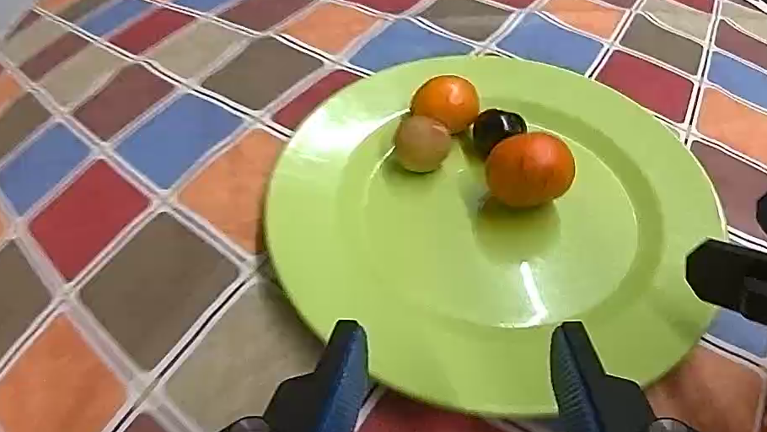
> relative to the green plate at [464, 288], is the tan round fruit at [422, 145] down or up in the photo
up
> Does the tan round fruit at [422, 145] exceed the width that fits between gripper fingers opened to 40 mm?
No
